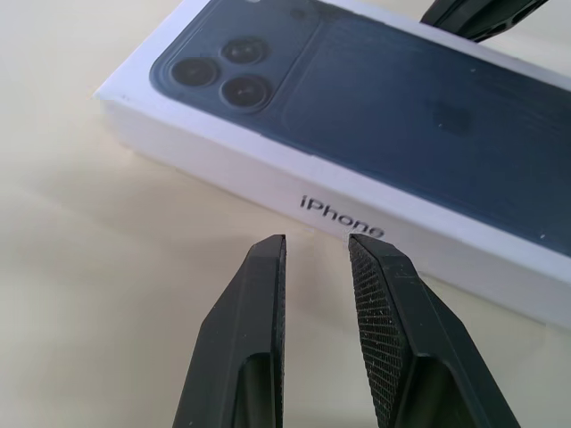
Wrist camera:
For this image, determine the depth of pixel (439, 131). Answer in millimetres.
Estimated at 109 millimetres.

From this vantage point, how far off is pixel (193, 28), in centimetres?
About 11.8 centimetres.

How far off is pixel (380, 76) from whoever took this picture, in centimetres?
It's about 11.7 centimetres away.

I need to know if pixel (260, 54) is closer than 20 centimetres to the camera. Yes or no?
yes

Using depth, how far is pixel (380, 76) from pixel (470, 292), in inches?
Somewhere around 3.0 inches.

